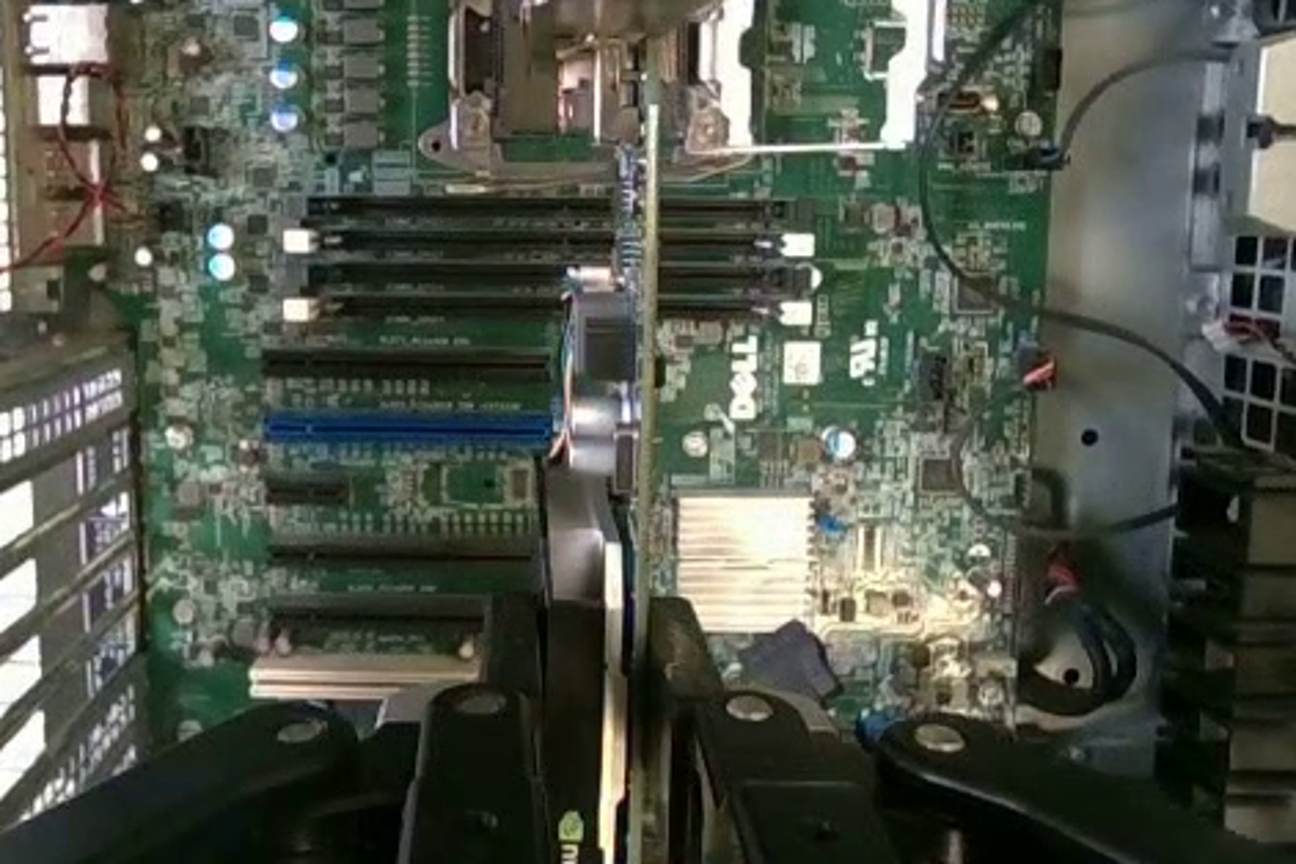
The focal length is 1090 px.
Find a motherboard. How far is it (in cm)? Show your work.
Position in the image: (359, 243)
Endpoints: (124, 244), (1045, 228)
Size in pixels = √((1045 − 124)² + (244 − 228)²) = 921 px
Real size ≈ 28.4 cm
Distance = focal length × real size / size in pixels = 1090 × 28.4 / 921 = 33.6 cm
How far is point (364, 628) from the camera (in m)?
0.350
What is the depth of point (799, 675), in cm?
29.2
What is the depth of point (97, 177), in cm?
32.0
